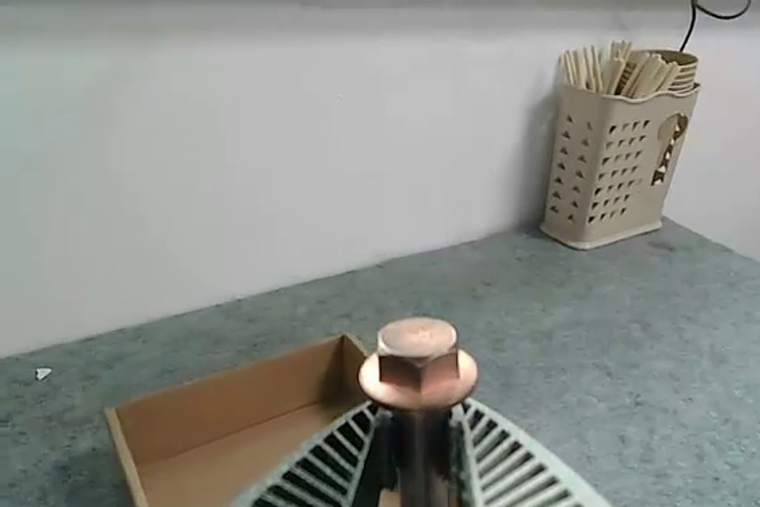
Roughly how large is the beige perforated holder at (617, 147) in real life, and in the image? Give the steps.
Actual size ≈ 15.6 cm
Edge pixels: (608, 243), (628, 100)
Apparent size = sqrt((628 - 608)^2 + (243 - 100)^2) = 144 px
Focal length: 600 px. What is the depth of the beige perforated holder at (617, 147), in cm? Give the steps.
Depth = focal length * actual size / apparent size = 600 * 15.6 / 144 = 65.0 cm
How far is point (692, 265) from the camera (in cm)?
65.0
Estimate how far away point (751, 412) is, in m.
0.44
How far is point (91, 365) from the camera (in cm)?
43.0
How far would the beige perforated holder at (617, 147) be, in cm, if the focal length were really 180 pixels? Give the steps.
Depth = focal length * actual size / apparent size = 180 * 15.6 / 144 = 19.5 cm
